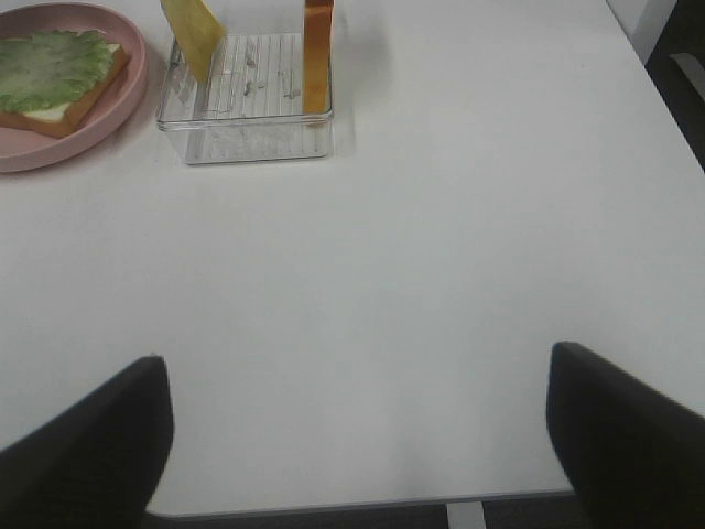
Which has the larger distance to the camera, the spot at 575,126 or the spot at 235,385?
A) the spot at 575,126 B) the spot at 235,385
A
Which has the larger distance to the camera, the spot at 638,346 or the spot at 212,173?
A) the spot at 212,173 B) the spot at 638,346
A
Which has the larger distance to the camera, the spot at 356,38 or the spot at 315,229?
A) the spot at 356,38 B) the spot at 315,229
A
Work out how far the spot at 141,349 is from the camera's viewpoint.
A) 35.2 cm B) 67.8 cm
A
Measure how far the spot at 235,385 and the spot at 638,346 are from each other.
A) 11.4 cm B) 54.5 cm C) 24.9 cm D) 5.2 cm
C
